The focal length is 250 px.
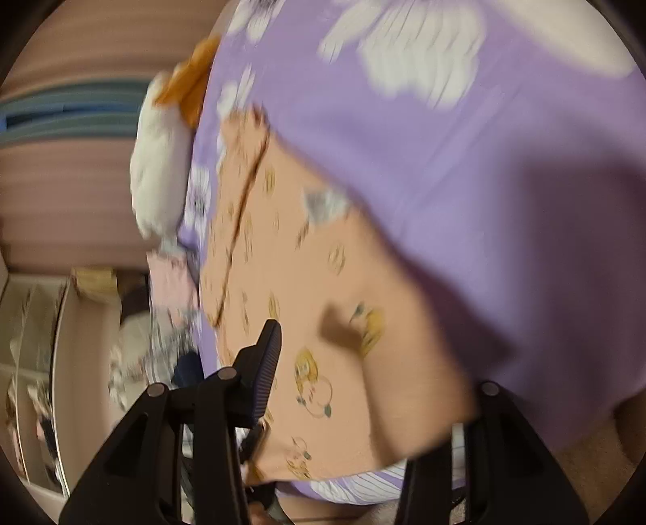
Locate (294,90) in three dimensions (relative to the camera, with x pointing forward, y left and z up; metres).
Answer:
(0.219, 0.035, 0.187)

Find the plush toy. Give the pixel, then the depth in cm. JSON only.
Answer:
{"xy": [162, 161], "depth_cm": 57.4}

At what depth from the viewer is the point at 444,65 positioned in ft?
0.287

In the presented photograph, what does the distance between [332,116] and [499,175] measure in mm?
132

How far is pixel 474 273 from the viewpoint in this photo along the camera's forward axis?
8.7cm

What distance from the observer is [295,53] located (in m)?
0.230

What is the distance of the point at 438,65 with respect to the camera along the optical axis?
0.090 m

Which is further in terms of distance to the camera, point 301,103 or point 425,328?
point 301,103

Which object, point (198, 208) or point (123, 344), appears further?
point (123, 344)

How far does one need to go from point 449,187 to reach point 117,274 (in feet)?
7.877

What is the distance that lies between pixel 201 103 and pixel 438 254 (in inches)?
29.76

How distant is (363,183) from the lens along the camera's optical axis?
13.8 centimetres

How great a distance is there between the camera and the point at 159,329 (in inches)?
49.65

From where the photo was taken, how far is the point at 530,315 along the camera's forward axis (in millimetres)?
67

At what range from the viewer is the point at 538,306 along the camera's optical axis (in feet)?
0.211

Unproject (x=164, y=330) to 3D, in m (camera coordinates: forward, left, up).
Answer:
(1.200, 0.952, -0.377)

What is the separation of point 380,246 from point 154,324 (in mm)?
1697

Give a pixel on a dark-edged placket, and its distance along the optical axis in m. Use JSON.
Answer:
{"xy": [242, 209], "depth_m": 0.324}

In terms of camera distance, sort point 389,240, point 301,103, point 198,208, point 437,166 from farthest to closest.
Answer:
point 198,208, point 301,103, point 389,240, point 437,166
